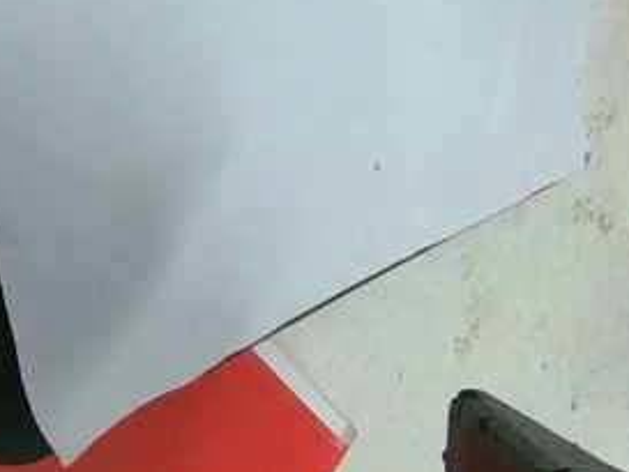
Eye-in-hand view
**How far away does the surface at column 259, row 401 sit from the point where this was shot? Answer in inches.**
8.2 in.

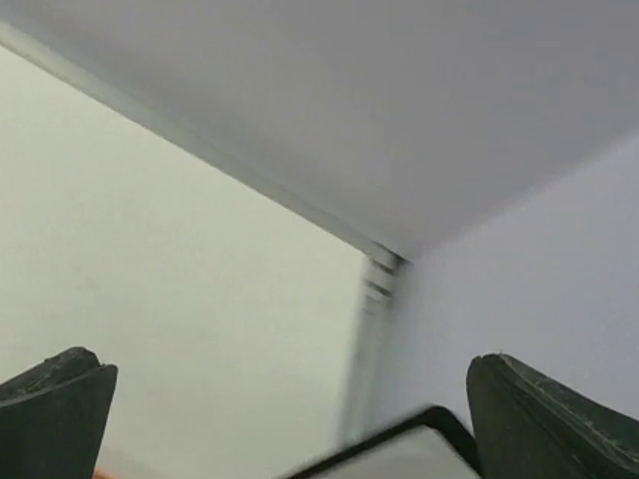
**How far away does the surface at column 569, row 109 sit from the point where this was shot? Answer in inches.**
22.5 in.

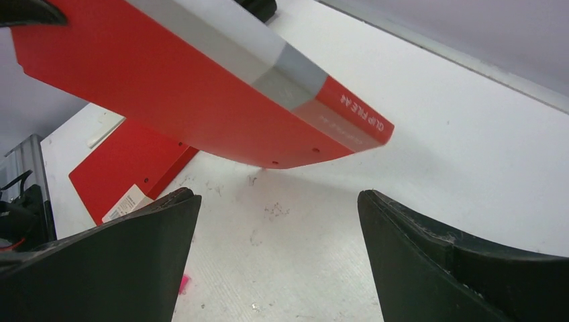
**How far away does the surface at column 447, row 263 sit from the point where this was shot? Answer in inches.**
2.8 in.

